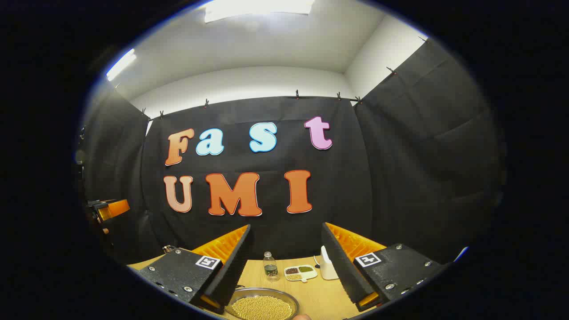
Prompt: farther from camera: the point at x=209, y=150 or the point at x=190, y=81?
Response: The point at x=190, y=81

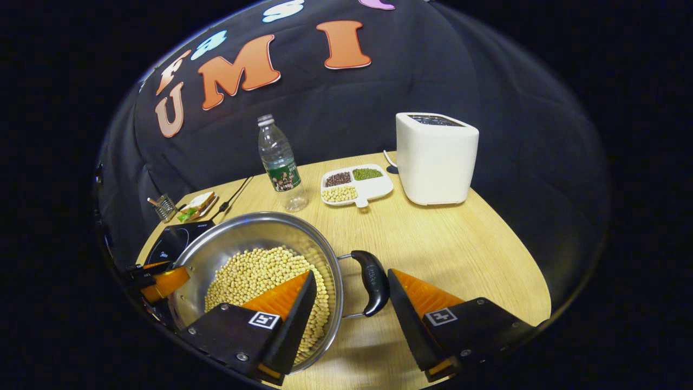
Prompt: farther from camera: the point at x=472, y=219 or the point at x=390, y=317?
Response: The point at x=472, y=219

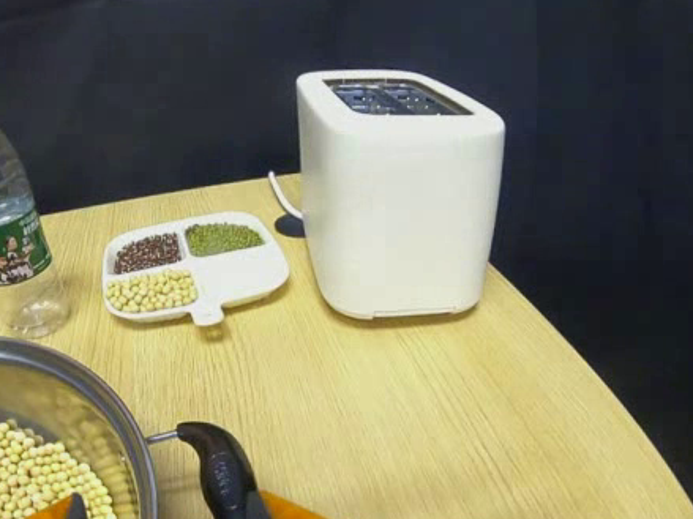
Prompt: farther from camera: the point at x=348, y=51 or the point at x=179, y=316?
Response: The point at x=348, y=51

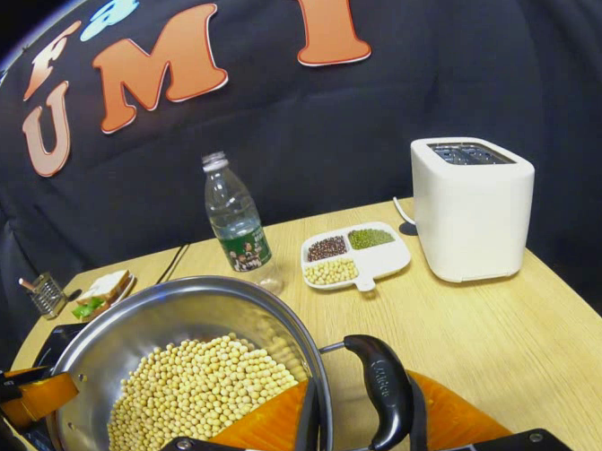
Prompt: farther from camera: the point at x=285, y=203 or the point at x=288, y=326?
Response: The point at x=285, y=203

